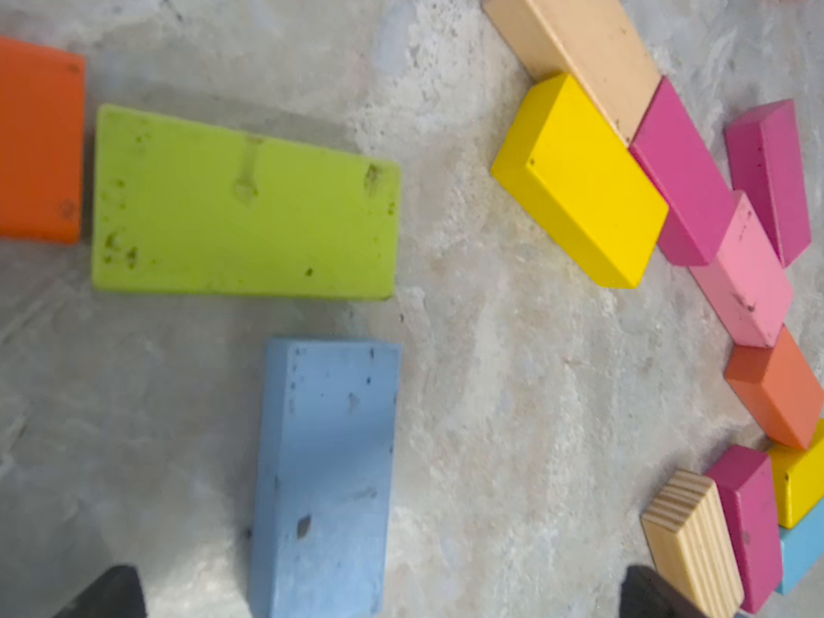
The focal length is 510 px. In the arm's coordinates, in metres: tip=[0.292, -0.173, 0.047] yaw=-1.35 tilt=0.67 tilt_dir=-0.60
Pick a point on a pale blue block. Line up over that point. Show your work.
Pale blue block: pixel (327, 488)
Where the gripper would land: (341, 541)
Error right in the picture ≈ -0.003 m
Error up in the picture ≈ 0.012 m
Picture right, in the arm's axes = (cos(yaw), sin(yaw)) = (cos(-1.35), sin(-1.35)) = (0.219, -0.976)
Picture up, in the arm's axes = (-sin(yaw), cos(yaw)) = (0.976, 0.219)
Move = error right * picture right + error up * picture up = -0.003 * (0.219, -0.976) + 0.012 * (0.976, 0.219) = (0.011, 0.006) m
Goal = tip + move = (0.292, -0.173) + (0.011, 0.006) = (0.303, -0.167) m
Distance to move = sqrt(0.011^2 + 0.006^2) = 0.013 m
Lined up before moving (within 0.02 m)? 0.013 < 0.02, so yes
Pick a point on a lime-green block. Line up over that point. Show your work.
Lime-green block: pixel (245, 205)
Where the gripper would land: (341, 541)
Error right in the picture ≈ -0.021 m
Error up in the picture ≈ 0.066 m
Picture right, in the arm's axes = (cos(yaw), sin(yaw)) = (cos(-1.35), sin(-1.35)) = (0.219, -0.976)
Picture up, in the arm's axes = (-sin(yaw), cos(yaw)) = (0.976, 0.219)
Move = error right * picture right + error up * picture up = -0.021 * (0.219, -0.976) + 0.066 * (0.976, 0.219) = (0.060, 0.035) m
Goal = tip + move = (0.292, -0.173) + (0.060, 0.035) = (0.352, -0.138) m
Distance to move = sqrt(0.060^2 + 0.035^2) = 0.069 m
Lined up before moving (within 0.02 m)? 0.069 >= 0.02, so no
